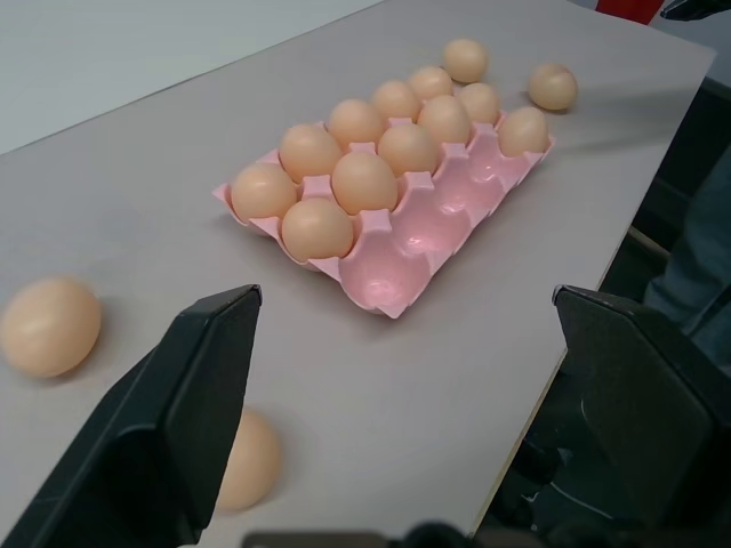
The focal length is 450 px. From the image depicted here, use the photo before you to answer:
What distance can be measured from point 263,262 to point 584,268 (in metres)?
0.207

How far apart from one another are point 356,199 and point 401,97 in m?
0.111

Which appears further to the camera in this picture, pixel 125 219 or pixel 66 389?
pixel 125 219

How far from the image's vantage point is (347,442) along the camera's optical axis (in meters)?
0.204

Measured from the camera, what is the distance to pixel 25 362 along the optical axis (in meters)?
0.188

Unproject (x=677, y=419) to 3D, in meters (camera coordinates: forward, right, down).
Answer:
(0.065, 0.046, 0.021)

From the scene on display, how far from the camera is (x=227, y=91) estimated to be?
1.254 feet

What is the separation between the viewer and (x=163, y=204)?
0.939 feet

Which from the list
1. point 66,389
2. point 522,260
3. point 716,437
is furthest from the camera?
point 522,260

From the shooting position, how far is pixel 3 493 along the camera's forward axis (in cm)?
17.6

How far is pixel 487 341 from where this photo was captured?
0.818 feet

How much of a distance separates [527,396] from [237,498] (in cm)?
14.7

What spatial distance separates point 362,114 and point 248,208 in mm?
107

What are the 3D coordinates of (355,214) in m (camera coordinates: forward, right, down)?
(0.264, -0.006, -0.037)

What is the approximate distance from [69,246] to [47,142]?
11.1 centimetres

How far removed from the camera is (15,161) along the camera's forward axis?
298mm

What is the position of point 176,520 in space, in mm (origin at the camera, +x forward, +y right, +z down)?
(68, -29, 37)

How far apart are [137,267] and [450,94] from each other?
0.873 ft

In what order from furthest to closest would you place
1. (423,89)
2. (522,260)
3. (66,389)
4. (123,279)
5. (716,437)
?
1. (423,89)
2. (522,260)
3. (123,279)
4. (66,389)
5. (716,437)

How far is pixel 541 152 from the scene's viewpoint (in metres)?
0.332

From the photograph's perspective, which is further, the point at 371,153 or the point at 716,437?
the point at 371,153

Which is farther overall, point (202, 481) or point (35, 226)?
point (35, 226)

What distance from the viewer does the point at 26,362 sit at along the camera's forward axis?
0.188 m
